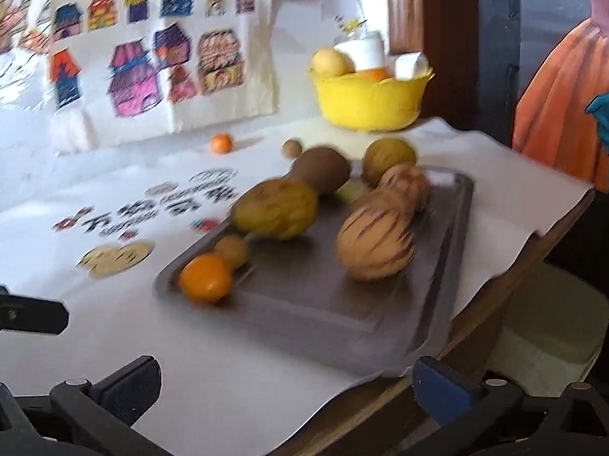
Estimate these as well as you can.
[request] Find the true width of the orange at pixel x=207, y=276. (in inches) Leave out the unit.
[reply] 1.4
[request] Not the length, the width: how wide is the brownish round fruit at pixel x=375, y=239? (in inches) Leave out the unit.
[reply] 2.0
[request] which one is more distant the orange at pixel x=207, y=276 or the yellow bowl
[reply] yellow bowl
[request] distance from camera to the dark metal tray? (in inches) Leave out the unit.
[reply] 10.5
